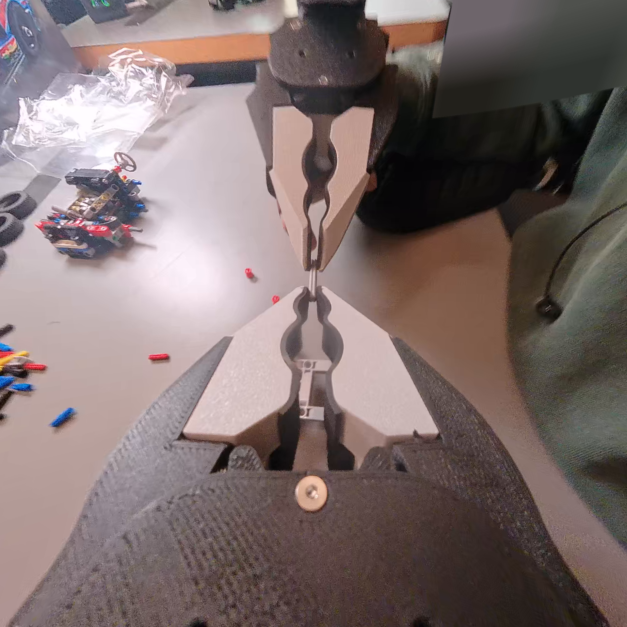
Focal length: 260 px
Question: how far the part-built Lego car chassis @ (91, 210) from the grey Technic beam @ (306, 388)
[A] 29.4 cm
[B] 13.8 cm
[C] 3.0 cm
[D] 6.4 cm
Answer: A

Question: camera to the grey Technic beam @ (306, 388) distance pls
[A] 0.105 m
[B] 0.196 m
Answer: B

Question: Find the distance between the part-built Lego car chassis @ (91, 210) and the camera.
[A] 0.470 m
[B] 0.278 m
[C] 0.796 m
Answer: B

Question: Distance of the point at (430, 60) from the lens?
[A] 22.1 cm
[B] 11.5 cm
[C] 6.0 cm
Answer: A

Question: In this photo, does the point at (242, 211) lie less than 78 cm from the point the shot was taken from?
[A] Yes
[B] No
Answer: A

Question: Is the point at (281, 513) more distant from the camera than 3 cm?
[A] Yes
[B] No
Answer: A

